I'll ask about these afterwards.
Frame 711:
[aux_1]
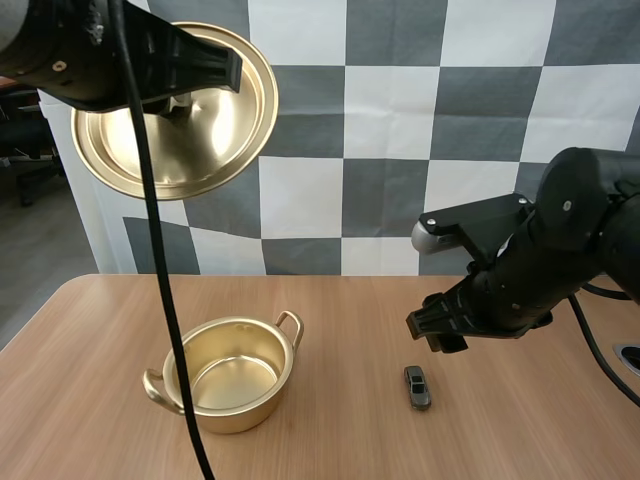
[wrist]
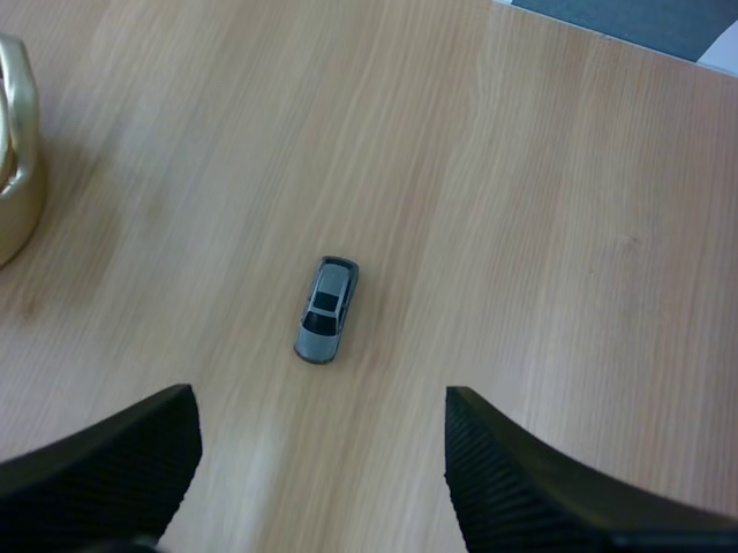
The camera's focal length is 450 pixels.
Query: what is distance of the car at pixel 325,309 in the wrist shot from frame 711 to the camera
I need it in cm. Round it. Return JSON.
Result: {"value_cm": 27}
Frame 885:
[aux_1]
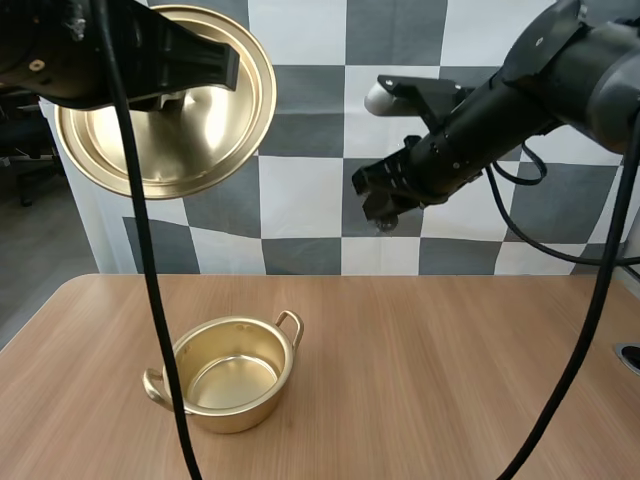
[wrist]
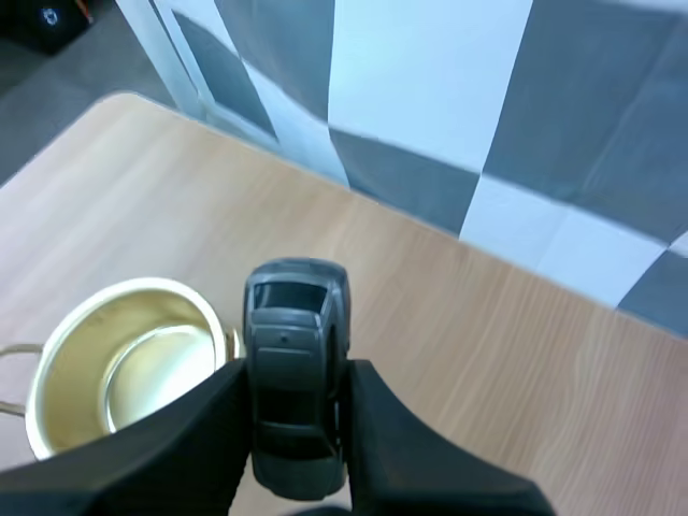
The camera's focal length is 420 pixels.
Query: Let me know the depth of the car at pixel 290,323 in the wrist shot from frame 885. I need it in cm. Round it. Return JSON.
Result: {"value_cm": 10}
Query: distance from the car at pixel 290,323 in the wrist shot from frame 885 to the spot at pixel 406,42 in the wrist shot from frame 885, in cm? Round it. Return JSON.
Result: {"value_cm": 30}
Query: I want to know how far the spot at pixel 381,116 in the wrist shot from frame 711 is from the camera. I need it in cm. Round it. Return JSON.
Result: {"value_cm": 32}
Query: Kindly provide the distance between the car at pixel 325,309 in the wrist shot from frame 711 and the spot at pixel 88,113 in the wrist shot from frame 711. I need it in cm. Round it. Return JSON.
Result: {"value_cm": 22}
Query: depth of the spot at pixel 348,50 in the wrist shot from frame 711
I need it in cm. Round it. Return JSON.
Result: {"value_cm": 33}
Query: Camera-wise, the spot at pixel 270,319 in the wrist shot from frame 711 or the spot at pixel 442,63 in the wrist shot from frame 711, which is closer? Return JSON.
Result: {"value": "spot at pixel 270,319 in the wrist shot from frame 711"}
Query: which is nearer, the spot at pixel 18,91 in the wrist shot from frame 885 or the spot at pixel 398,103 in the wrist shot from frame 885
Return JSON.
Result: {"value": "spot at pixel 398,103 in the wrist shot from frame 885"}
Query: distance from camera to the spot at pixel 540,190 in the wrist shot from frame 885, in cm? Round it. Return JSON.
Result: {"value_cm": 35}
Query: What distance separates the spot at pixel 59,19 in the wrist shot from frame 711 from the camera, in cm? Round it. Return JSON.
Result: {"value_cm": 32}
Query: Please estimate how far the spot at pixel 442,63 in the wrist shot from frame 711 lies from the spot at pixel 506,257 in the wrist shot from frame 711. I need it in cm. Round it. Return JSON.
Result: {"value_cm": 16}
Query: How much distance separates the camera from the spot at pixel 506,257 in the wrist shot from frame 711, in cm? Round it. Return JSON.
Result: {"value_cm": 31}
